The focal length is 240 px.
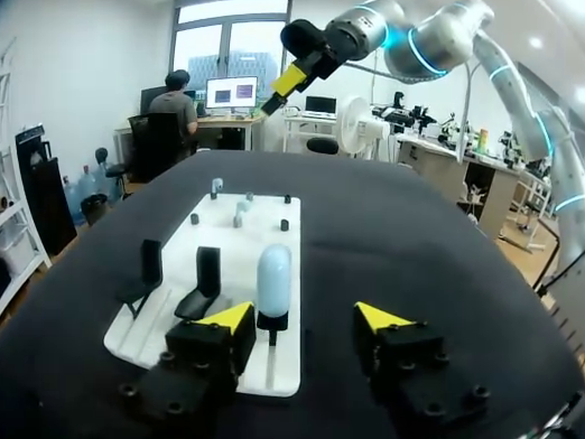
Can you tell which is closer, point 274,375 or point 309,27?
point 274,375

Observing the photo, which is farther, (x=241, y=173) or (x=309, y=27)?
(x=241, y=173)

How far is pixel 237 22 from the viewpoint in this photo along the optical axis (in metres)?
2.18

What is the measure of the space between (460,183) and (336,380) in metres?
1.66

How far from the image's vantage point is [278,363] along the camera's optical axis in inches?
5.56

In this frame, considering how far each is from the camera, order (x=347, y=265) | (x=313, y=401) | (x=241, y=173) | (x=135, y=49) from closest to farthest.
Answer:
(x=313, y=401) → (x=347, y=265) → (x=241, y=173) → (x=135, y=49)

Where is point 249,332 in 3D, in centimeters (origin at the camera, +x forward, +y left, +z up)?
(9.8, 2.0, -5.2)

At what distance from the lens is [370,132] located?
1.07m

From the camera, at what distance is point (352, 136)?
3.792 feet

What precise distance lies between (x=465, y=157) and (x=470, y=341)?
5.169ft

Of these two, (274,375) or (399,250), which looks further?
(399,250)

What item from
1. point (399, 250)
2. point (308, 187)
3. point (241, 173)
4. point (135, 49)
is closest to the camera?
point (399, 250)

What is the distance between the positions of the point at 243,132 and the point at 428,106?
87.48 inches

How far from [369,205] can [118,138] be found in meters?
2.91

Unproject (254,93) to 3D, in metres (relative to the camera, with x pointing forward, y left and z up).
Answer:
(2.092, 0.385, 1.251)

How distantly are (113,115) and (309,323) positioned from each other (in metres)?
2.99

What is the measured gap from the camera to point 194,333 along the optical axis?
7.3cm

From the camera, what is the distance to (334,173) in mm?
548

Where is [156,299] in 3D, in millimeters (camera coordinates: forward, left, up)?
(177, 122, -72)

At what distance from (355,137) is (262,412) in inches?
48.91

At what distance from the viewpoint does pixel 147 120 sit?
1399mm

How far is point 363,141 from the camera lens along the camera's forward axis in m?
1.14

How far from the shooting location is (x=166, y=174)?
49.4 centimetres
